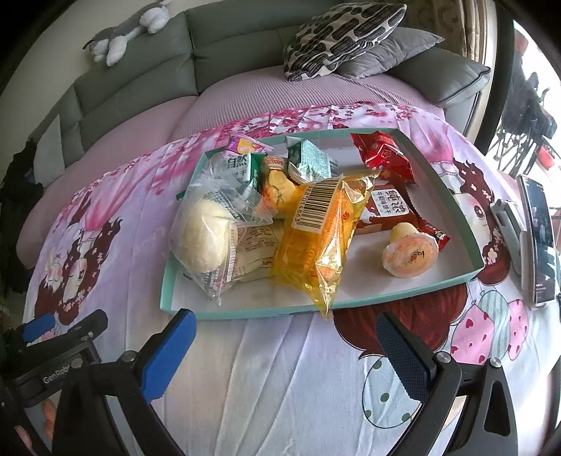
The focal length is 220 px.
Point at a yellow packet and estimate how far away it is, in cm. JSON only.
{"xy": [319, 239], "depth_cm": 13.5}
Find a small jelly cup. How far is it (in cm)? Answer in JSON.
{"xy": [408, 255], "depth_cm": 15.4}
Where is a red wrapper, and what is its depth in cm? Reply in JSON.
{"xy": [382, 158], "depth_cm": 20.5}
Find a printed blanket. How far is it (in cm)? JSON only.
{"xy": [266, 365], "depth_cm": 15.2}
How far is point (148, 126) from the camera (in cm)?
54.7
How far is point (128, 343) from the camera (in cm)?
17.2
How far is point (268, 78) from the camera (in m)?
0.496
